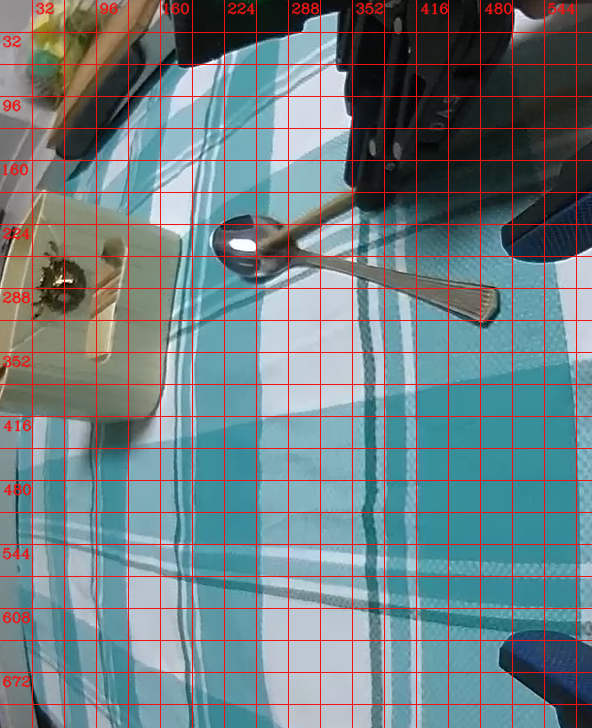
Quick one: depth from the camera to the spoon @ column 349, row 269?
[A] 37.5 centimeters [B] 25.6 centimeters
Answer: [B]
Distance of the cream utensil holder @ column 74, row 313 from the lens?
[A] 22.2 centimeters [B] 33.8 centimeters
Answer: [B]
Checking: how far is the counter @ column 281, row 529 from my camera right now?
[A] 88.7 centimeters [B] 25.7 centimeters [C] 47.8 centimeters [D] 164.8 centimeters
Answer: [B]
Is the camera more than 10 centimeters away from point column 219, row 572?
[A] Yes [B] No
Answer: [A]
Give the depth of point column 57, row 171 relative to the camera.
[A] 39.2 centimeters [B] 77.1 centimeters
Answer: [B]
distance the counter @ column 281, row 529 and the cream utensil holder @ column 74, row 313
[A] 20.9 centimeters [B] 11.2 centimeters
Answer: [A]
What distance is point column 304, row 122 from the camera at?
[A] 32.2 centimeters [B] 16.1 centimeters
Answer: [A]
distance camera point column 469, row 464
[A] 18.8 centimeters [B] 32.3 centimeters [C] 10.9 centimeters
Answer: [A]
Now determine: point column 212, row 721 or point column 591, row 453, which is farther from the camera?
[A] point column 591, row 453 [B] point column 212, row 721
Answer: [B]
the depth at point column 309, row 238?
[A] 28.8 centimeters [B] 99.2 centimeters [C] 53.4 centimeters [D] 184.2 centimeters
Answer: [A]
